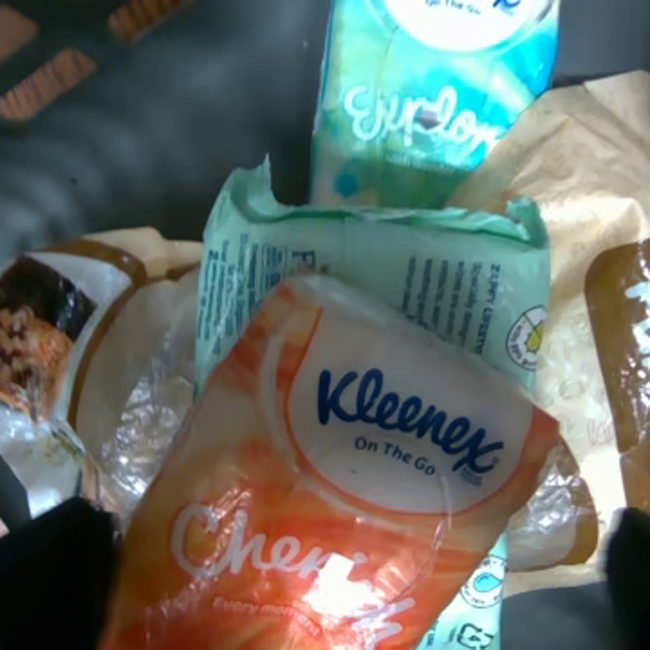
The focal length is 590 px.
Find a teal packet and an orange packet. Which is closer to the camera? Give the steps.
Teal packet: pixel (450, 262), depth ≈ 10.8 cm
Orange packet: pixel (349, 472), depth ≈ 8.1 cm
Comparison: 8.1 < 10.8
Closer to the camera: orange packet
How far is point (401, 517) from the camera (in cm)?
8.1
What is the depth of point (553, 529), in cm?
14.6
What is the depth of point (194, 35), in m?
0.154
